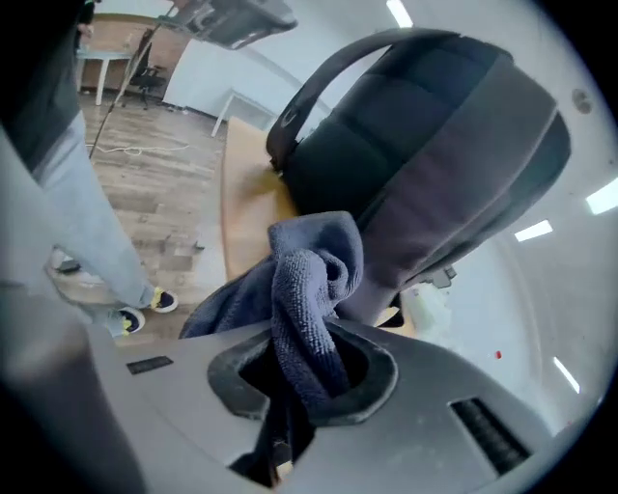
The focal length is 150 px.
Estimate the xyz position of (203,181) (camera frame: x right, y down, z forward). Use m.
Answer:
(-0.940, -0.582, 1.115)

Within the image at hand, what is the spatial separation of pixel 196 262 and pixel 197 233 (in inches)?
8.89

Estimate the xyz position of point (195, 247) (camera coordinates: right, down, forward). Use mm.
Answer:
(-685, 14, 781)

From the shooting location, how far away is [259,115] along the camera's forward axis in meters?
2.295

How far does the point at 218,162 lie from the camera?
1419 millimetres

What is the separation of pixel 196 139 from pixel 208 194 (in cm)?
114.8

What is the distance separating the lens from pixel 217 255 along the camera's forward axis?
2.819 ft

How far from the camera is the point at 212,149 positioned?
4.918 feet

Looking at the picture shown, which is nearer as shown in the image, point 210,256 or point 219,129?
point 210,256

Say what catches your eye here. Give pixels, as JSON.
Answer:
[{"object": "cloth", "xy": [307, 288]}]

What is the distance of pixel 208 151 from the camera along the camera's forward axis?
55.15 inches

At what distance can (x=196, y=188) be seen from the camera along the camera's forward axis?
1.024 m

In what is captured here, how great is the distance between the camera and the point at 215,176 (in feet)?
4.146

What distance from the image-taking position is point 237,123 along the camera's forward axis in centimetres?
36.2

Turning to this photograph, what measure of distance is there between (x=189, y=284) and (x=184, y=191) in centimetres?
77.6

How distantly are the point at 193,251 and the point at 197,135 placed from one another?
1.880 meters
